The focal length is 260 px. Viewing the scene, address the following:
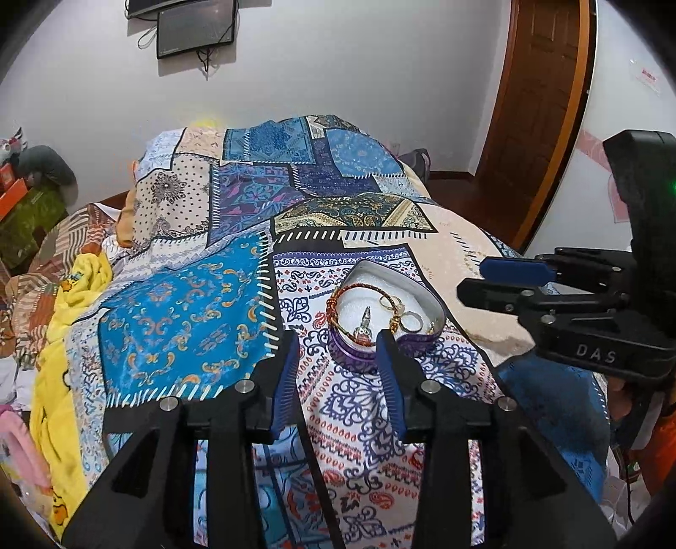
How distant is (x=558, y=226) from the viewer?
0.85 meters

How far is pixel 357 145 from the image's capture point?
710mm

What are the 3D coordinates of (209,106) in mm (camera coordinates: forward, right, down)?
(1035, -681, -874)

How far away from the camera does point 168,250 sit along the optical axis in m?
0.40

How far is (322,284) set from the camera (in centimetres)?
26.4

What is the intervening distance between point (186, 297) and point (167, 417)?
0.21 metres

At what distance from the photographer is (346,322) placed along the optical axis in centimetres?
20.0

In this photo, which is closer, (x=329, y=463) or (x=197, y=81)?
(x=329, y=463)

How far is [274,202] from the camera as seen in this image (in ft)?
1.41

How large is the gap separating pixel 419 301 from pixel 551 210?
1.16 metres

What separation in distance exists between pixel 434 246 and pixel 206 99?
1365 mm

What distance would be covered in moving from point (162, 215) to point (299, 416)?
18.29 inches

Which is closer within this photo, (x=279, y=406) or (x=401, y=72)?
(x=279, y=406)

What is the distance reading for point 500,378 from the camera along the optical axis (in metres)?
0.19

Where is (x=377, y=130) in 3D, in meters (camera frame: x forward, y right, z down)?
(1.508, 0.249, -0.926)

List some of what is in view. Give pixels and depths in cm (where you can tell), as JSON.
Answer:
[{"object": "yellow blanket", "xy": [80, 287]}, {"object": "heart-shaped purple tin", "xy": [416, 343], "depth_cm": 20.0}, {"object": "wooden door", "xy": [545, 106]}, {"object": "stone", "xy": [364, 323], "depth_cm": 20.2}, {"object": "bed", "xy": [190, 296], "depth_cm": 23.7}, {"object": "plain silver ring", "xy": [412, 322]}]

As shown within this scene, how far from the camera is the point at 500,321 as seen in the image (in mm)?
252

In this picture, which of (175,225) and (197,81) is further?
(197,81)
